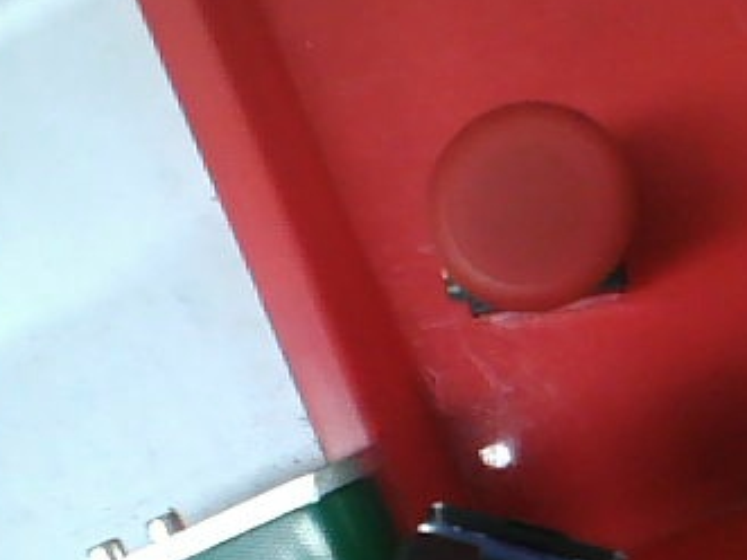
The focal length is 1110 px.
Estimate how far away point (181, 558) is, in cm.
21.6
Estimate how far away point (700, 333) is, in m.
0.269
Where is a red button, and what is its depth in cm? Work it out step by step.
Position in the image: (531, 195)
Edges: (517, 104), (551, 309)
Size in the image = √((551 - 517)² + (309 - 104)²) = 208 px
Real size ≈ 3.8 cm
Depth = focal length × real size / size in the image = 1110 × 3.8 / 208 = 20.3 cm
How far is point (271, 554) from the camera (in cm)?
21.3
